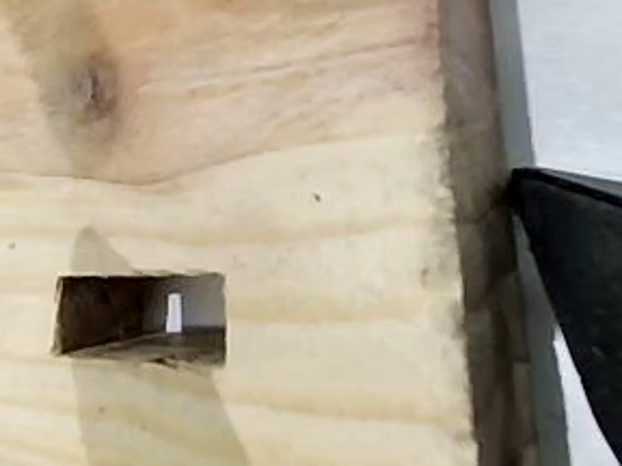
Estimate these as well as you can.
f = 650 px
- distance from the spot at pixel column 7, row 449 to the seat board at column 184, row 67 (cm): 8.2
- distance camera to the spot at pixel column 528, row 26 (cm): 10.2
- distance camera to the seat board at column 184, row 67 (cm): 10.6
